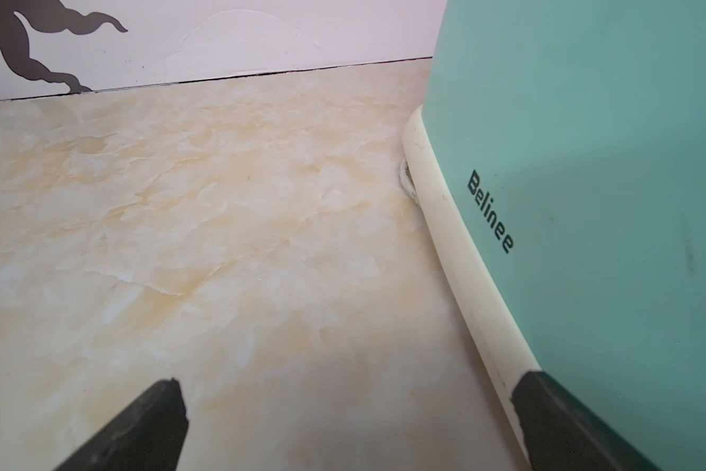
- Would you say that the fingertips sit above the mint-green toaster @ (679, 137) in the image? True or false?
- False
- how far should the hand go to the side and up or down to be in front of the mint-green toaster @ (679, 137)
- Right: 8.1cm, up: 6.0cm
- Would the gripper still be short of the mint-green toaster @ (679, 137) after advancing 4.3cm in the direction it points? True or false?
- False
